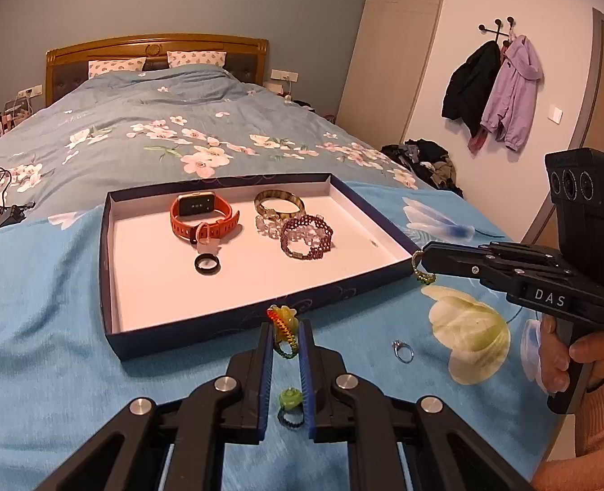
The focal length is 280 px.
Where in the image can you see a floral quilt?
(173, 122)

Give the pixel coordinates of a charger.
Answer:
[13,214]

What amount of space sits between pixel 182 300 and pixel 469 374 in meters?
0.261

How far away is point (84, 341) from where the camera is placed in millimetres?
142

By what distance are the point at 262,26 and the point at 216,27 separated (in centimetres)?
38.1

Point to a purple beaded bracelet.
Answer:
(306, 237)

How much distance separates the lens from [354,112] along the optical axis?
2.373 meters

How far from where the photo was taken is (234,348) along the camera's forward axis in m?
0.180

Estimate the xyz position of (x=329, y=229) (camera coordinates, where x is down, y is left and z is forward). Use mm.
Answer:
(-18, -30, 302)

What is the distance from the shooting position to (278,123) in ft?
3.502

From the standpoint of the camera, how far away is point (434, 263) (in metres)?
0.179

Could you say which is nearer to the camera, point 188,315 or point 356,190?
point 188,315

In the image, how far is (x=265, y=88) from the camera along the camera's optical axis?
5.741 feet

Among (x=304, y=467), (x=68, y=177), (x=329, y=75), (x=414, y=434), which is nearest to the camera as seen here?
(x=414, y=434)

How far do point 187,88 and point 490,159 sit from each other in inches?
73.93

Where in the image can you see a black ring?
(207, 264)

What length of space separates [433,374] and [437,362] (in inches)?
0.60

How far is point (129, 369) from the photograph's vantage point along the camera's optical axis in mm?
142

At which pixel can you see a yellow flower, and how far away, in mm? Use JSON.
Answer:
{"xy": [283, 324], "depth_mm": 121}

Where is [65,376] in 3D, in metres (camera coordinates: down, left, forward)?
(0.086, 0.156, 0.117)

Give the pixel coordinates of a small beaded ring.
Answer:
(423,276)

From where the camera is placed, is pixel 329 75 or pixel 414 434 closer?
pixel 414 434

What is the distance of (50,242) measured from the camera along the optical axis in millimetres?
198
